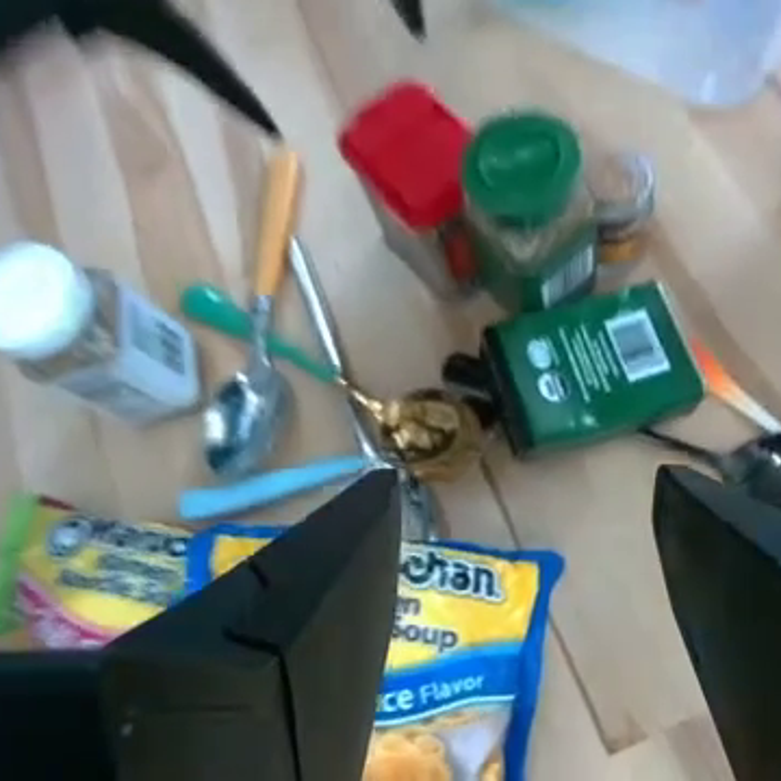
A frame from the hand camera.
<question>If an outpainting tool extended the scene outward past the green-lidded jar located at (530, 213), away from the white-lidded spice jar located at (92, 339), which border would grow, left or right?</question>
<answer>Right</answer>
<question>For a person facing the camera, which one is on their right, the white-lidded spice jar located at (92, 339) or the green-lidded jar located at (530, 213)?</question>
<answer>The white-lidded spice jar</answer>
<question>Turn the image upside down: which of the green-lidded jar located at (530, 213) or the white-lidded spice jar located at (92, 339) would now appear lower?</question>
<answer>The green-lidded jar</answer>
